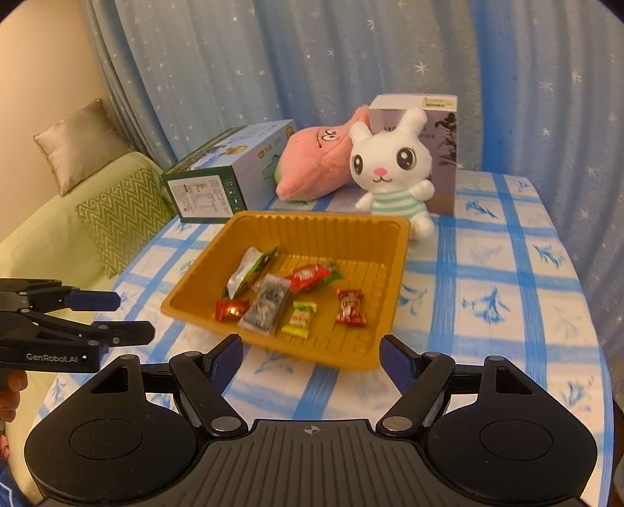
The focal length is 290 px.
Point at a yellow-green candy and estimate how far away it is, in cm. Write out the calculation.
Pixel: (299, 318)
Edges: (293, 336), (305, 301)
Apparent span = √((305 - 293)² + (336 - 301)²) = 37 px
Actual span ≈ 4.6 cm
Depth = focal length × actual span / apparent span = 290 × 4.6 / 37 = 36.1 cm
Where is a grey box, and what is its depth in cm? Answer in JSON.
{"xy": [445, 164], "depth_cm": 38.6}
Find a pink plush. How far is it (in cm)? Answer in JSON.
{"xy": [312, 164], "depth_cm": 48.0}
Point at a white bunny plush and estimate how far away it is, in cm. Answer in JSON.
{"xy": [394, 168], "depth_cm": 35.3}
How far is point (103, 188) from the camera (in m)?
1.032
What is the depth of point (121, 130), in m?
1.175
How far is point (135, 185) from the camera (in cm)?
109.2
